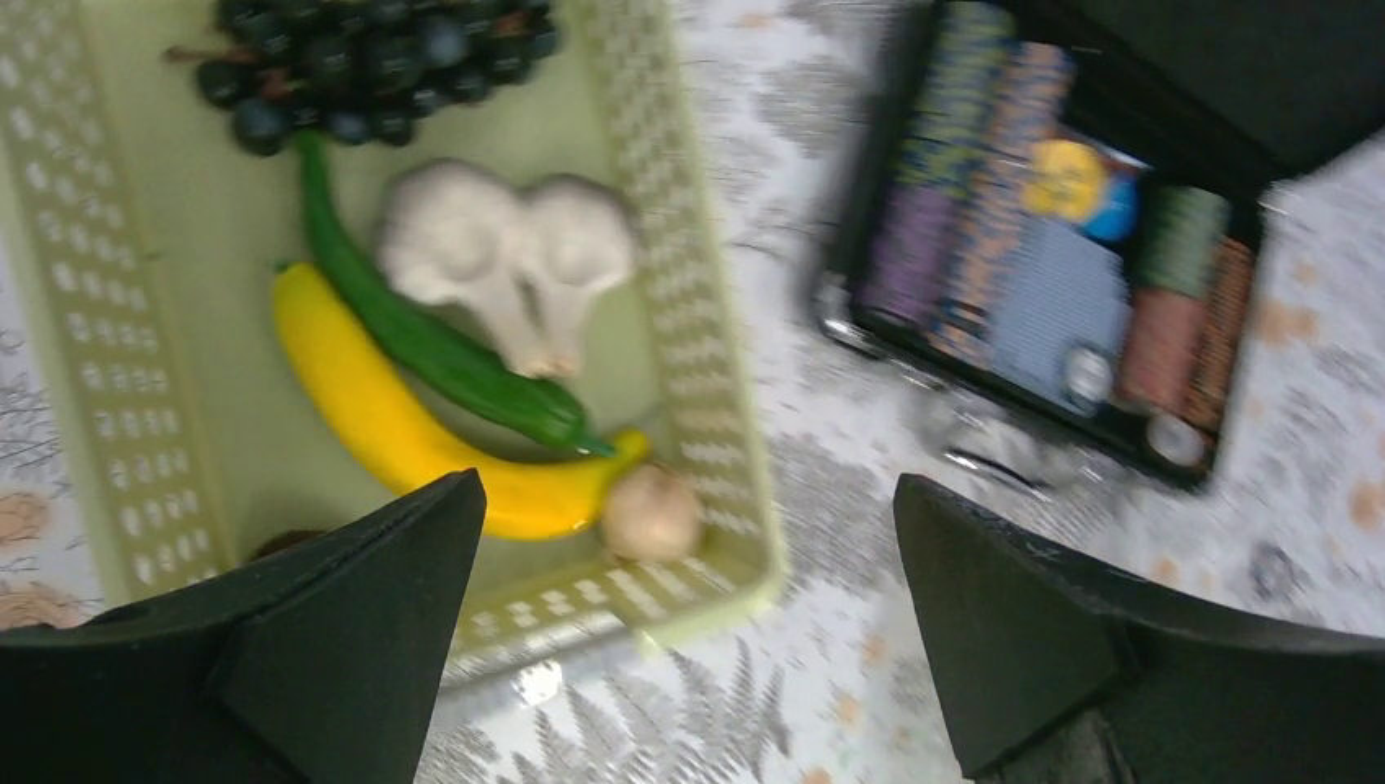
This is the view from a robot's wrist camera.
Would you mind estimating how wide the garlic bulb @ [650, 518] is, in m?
0.041m.

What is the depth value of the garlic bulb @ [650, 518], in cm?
29.5cm.

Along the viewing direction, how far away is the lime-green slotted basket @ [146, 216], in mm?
266mm.

